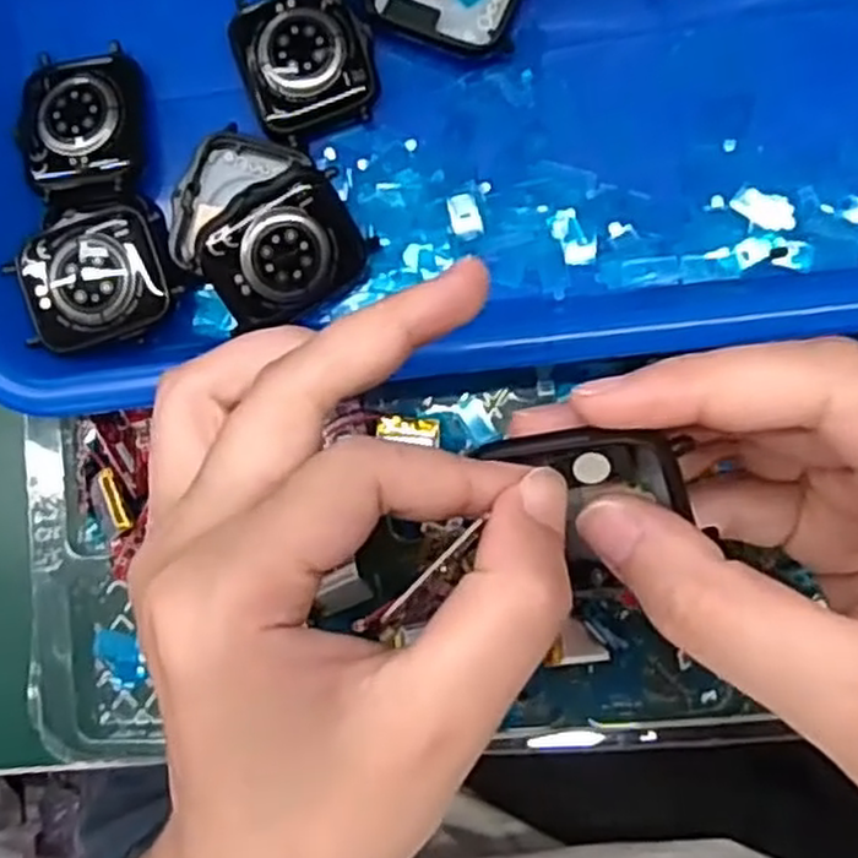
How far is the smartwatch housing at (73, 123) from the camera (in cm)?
26.4
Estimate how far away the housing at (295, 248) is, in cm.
25.0
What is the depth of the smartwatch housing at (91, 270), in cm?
25.3
